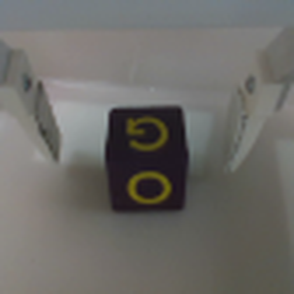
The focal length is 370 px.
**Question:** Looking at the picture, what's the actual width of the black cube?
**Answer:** About 0.033 m across.

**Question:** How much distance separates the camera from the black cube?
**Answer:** 0.156 m from the camera.

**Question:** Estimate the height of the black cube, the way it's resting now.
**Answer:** Its top is 0.037 m up.

